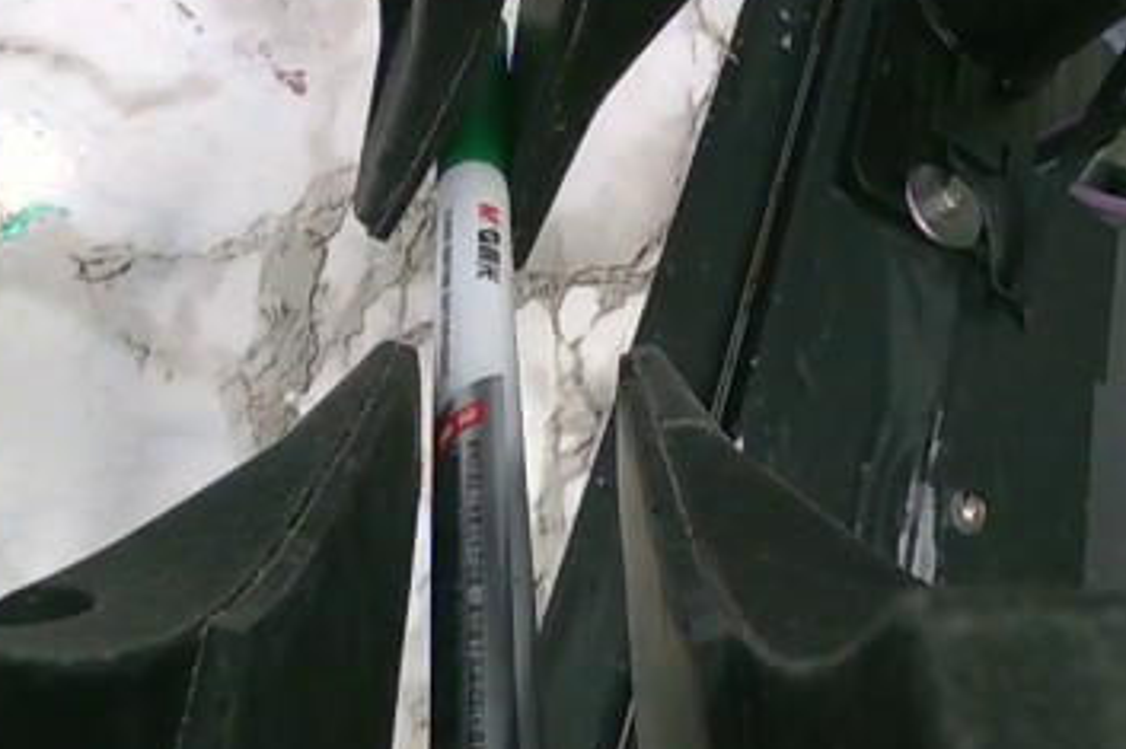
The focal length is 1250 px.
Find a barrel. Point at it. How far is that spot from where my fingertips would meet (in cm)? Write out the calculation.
Where the fingertips would meet: pixel (519, 380), depth ≈ 14.9 cm
Barrel: pixel (476, 527), depth ≈ 13.1 cm
Forward = object depth - fingertip depth = 13.1 - 14.9 = -1.8 cm
Right of the fingertips ≈ -0.4 cm
Down from the fingertips ≈ 1.3 cm
Total distance = √(forward² + right² + down²) = √((-1.8)² + (-0.4)² + 1.3²) = 2.3 cm
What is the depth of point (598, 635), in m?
0.29
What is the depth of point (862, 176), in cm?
38.7
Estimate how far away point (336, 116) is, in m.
0.32
